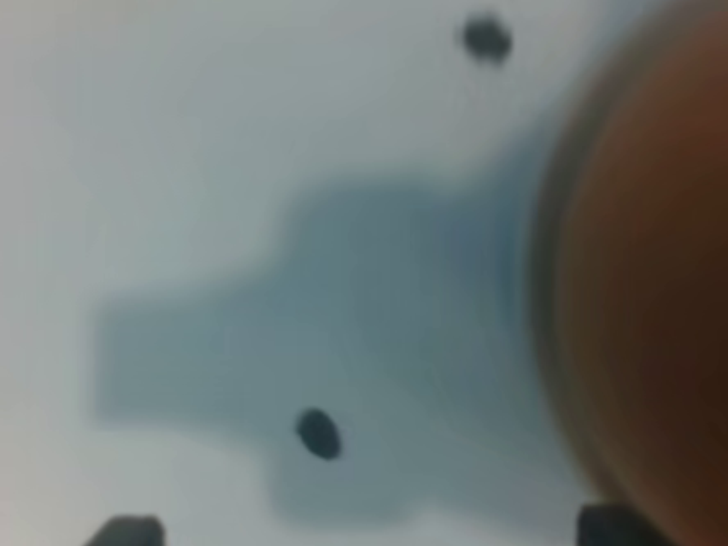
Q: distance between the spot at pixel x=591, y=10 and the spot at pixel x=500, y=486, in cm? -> 8.1 cm
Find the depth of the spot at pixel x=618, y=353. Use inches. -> 6.5 in
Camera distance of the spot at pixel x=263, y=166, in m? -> 0.165 m
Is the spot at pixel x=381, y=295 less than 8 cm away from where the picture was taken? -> no
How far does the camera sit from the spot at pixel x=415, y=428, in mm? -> 172 mm
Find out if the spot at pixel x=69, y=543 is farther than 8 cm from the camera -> yes
